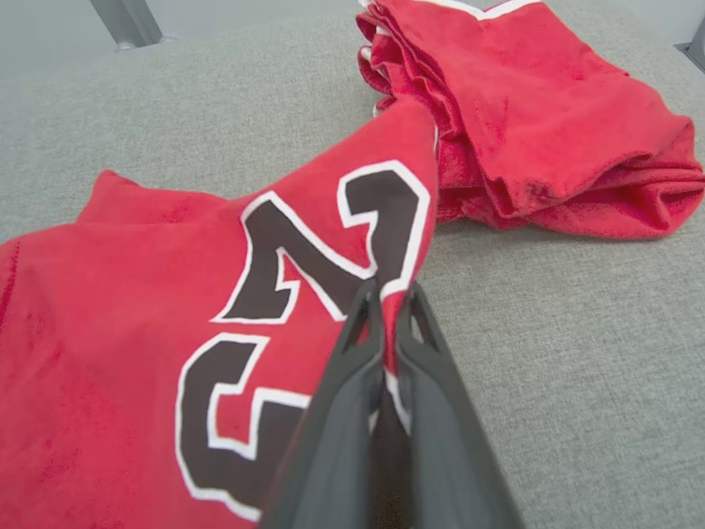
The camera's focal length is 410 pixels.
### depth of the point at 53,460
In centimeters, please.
~14.3 centimetres.

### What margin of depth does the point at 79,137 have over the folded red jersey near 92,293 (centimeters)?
~10.6 centimetres.

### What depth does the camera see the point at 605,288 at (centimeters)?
~18.0 centimetres.

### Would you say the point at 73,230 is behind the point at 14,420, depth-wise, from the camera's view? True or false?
True.

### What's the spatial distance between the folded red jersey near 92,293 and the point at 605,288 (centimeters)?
~22.1 centimetres.

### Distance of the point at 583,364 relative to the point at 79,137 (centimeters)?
~32.4 centimetres.

